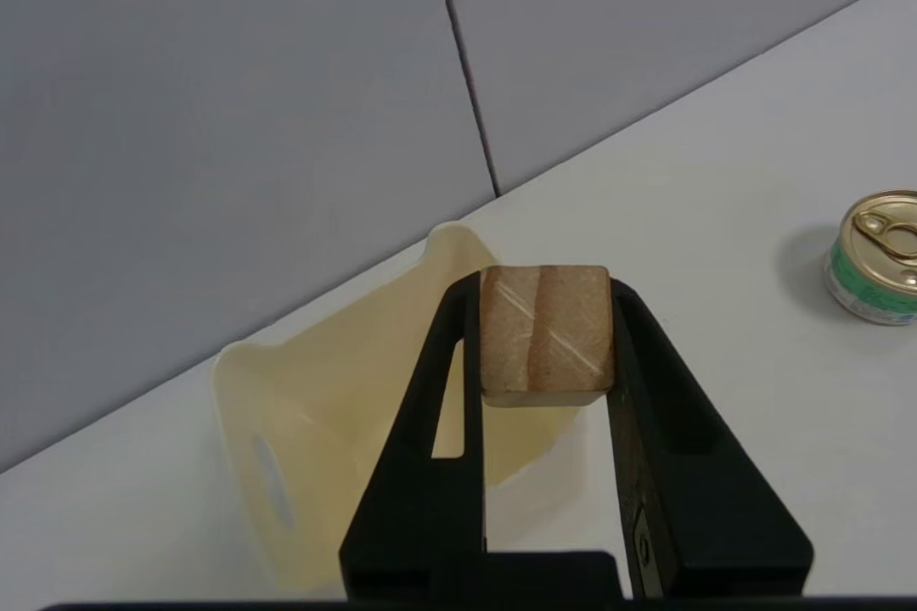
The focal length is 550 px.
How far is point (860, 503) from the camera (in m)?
0.257
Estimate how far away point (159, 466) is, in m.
0.337
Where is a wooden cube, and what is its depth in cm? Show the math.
Location: (546, 330)
Edge pixels: (479, 336), (612, 336)
Apparent span = 612 - 479 = 133 px
Actual span: about 2.7 cm
Depth = focal length * actual span / apparent span = 550 * 2.7 / 133 = 11.2 cm
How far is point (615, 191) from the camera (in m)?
0.378
